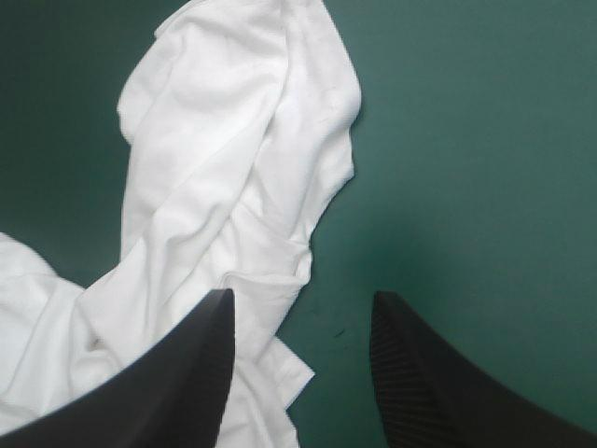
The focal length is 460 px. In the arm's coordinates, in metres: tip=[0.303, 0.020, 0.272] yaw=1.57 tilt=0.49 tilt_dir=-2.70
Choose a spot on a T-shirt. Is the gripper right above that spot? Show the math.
T-shirt: at (234, 169)
Spot straight below the gripper: (360, 274)
Offset right in the picture ≈ -0.086 m
Offset up in the picture ≈ 0.069 m
Picture right, in the arm's axes = (cos(yaw), sin(yaw)) = (cos(1.57), sin(1.57)) = (0.001, 1.000)
Picture up, in the arm's axes = (-sin(yaw), cos(yaw)) = (-1.000, 0.001)
Move = offset right * picture right + offset up * picture up = -0.086 * (0.001, 1.000) + 0.069 * (-1.000, 0.001) = (-0.069, -0.086) m
New position = tip + move = (0.303, 0.020) + (-0.069, -0.086) = (0.234, -0.066) m
Length of the move = sqrt((-0.069)^2 + (-0.086)^2) = 0.110 m
Lined up (within 0.02 m)? 0.110 >= 0.02, so no
